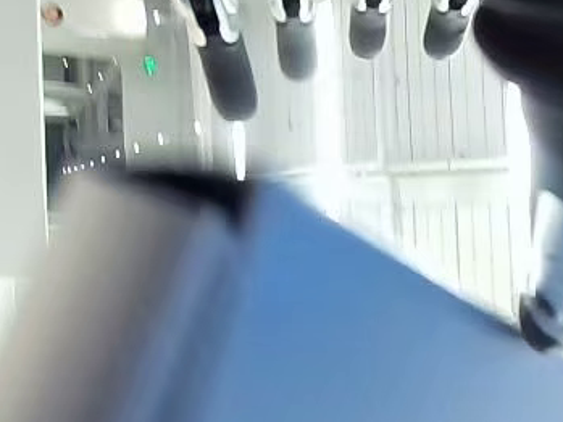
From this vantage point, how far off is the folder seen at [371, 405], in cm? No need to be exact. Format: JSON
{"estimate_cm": 9}
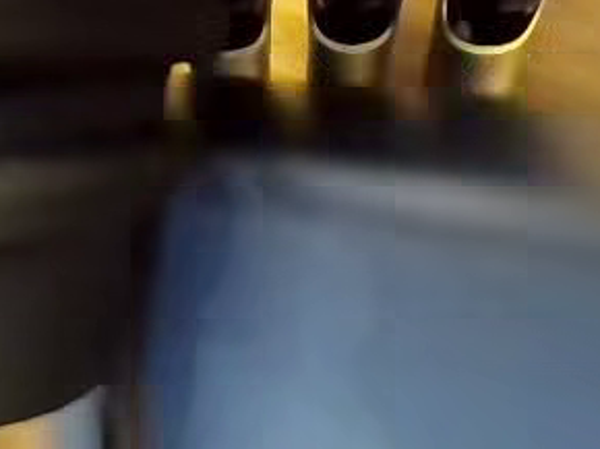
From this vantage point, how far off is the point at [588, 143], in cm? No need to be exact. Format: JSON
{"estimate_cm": 11}
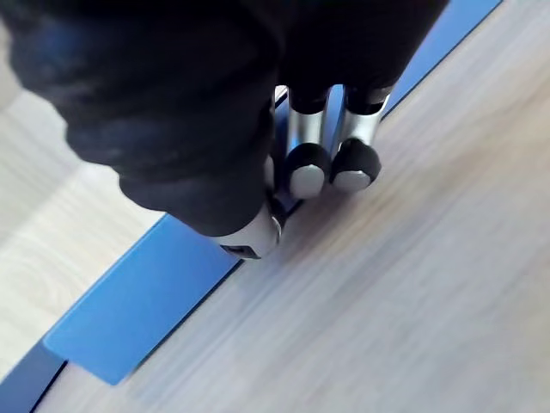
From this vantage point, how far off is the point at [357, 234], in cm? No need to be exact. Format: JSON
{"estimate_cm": 11}
